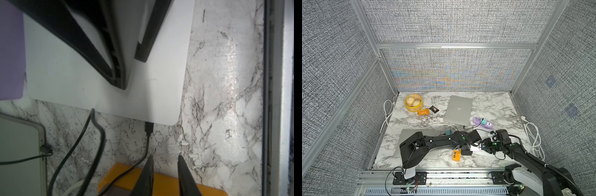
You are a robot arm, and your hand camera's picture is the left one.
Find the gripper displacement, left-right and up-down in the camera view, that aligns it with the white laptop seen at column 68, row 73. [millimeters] left 113 and up 52
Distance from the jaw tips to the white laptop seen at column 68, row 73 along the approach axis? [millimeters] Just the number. 70
